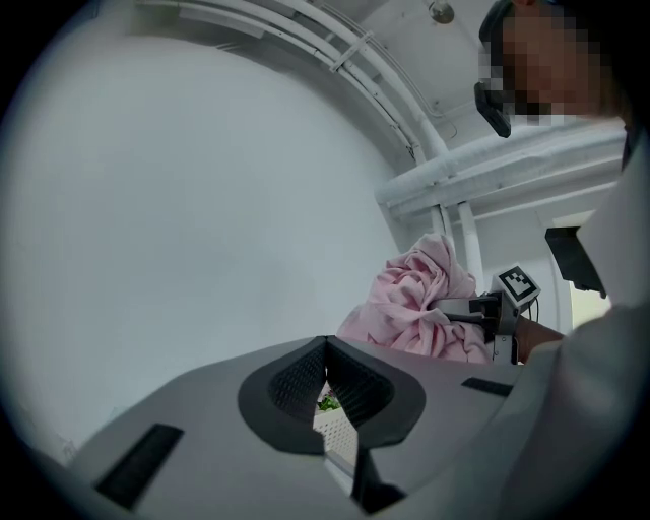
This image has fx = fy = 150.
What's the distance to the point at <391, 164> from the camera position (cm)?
~138.2 cm
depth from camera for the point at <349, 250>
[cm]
~76.1 cm
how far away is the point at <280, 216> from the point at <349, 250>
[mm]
~374 mm
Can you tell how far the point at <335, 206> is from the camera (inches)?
~29.5 in
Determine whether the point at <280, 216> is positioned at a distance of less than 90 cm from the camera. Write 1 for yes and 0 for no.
1
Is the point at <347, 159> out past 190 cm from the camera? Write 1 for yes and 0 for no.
0
